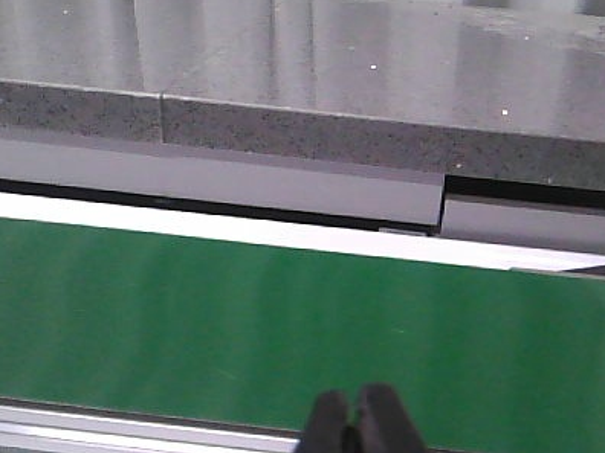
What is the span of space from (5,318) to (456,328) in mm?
205

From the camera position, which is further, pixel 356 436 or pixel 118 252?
pixel 118 252

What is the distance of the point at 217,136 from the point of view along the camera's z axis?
578 mm

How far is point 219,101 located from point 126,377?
11.95 inches

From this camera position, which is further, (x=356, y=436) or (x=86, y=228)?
(x=86, y=228)

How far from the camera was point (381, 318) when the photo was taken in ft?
1.173

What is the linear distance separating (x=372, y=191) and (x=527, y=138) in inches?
5.00

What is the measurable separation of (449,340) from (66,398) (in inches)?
6.51

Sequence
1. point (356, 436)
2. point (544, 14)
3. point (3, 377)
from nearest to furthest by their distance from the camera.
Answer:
point (356, 436) < point (3, 377) < point (544, 14)

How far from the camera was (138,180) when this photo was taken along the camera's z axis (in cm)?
61.4

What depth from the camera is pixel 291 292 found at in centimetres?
37.6

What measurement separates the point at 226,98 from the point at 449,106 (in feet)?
0.577

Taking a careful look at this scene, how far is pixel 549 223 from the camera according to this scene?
0.592 meters

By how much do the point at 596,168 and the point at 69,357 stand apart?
0.400 meters

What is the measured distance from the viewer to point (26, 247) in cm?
40.7

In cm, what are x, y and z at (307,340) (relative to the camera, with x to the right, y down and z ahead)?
(0.2, 5.2, 33.8)

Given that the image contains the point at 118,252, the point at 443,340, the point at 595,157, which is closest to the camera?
the point at 443,340

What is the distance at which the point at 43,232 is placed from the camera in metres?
0.424

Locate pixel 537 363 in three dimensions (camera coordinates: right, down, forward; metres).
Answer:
(0.104, 0.061, 0.328)

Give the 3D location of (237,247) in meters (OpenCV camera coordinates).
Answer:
(-0.036, 0.012, 0.416)

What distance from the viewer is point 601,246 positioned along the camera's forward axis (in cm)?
59.3

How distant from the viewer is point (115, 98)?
57.7 centimetres

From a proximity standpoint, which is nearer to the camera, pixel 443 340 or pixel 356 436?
pixel 356 436
